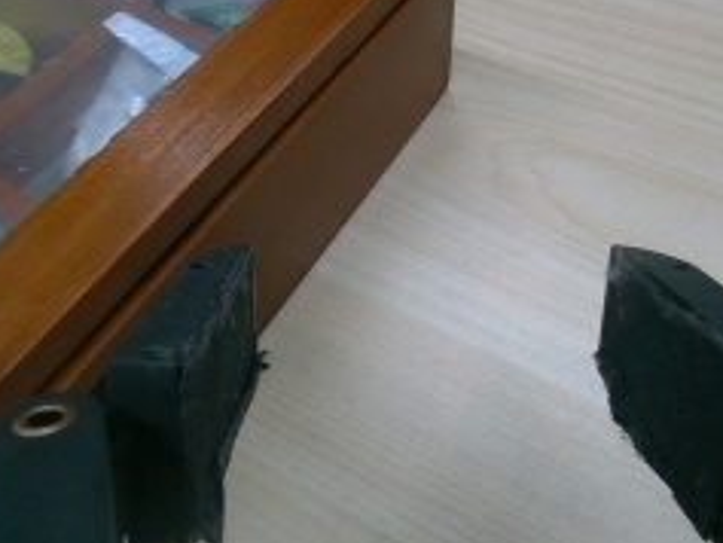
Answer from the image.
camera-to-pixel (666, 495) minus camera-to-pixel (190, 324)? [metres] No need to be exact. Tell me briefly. 0.07 m farther.
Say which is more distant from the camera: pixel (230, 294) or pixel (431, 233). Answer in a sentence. That would be pixel (431, 233).
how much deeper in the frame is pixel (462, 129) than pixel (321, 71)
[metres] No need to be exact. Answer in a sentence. I'd say 0.07 m.
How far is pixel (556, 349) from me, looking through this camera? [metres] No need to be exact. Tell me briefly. Close to 0.17 m.
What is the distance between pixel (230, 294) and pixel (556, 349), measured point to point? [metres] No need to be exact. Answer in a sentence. They're about 0.11 m apart.
